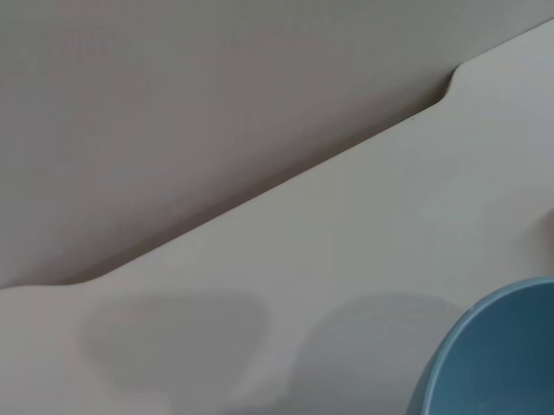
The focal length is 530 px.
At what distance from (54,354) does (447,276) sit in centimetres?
24.3

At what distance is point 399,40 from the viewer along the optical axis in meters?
0.374

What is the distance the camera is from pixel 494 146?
1.354ft

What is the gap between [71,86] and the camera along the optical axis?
0.242 m

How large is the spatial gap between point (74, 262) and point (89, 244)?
0.054 ft

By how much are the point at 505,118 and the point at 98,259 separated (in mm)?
332

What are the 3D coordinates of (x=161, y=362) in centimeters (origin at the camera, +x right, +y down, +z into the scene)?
(-6.2, 8.6, 29.9)

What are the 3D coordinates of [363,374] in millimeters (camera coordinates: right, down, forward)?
(53, 95, 304)

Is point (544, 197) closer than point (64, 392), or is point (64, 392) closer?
point (64, 392)

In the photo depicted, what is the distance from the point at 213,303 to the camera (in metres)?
0.321

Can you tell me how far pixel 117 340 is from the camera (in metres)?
0.304

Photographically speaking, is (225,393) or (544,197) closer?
(225,393)

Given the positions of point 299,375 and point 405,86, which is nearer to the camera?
point 299,375

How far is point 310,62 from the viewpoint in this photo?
33.3cm

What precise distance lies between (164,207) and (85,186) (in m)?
0.069

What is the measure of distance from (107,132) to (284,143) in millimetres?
145

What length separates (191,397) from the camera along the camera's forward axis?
0.289m

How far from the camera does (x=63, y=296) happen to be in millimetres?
317

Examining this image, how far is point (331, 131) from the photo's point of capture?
0.413 metres

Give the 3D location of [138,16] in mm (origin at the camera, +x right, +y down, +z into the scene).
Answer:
(-58, -85, 235)

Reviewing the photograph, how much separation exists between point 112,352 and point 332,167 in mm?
197
